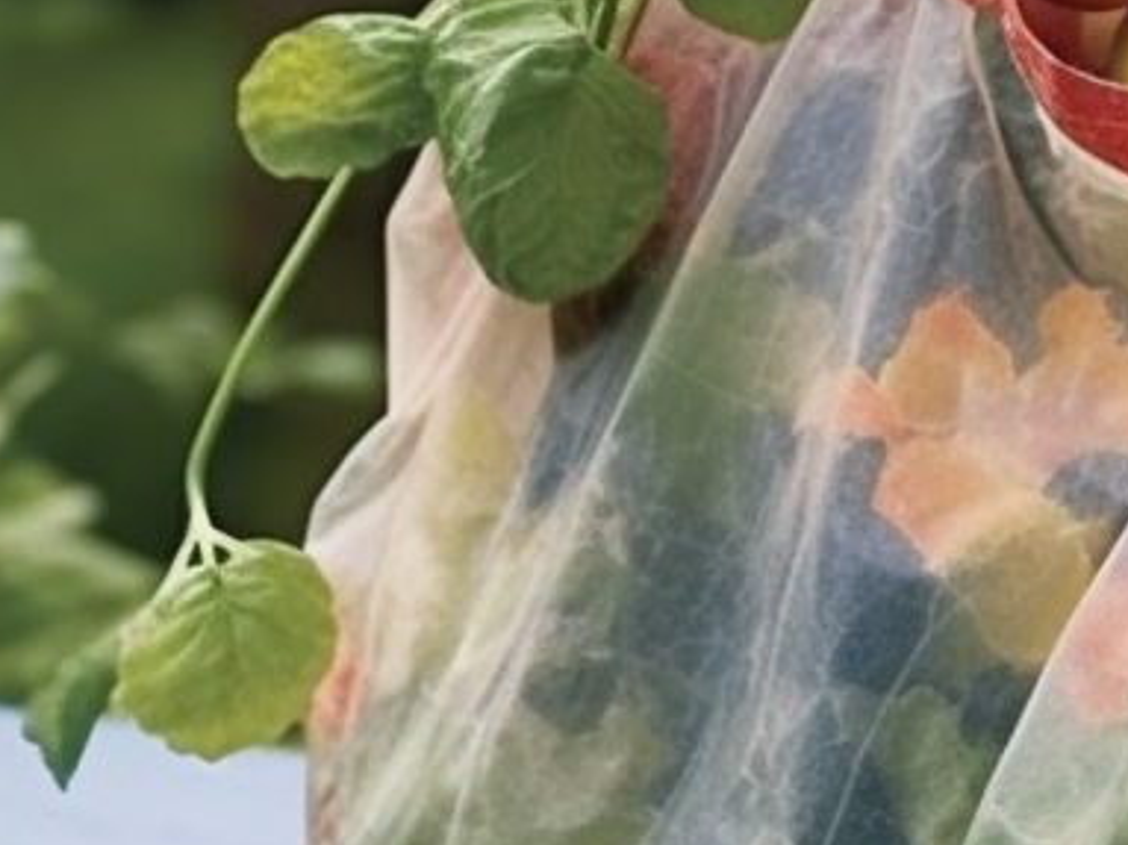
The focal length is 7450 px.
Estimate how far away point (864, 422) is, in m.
1.43
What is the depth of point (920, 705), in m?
1.42
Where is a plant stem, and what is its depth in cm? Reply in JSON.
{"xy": [240, 360], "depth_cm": 143.4}
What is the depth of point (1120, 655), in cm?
138.5
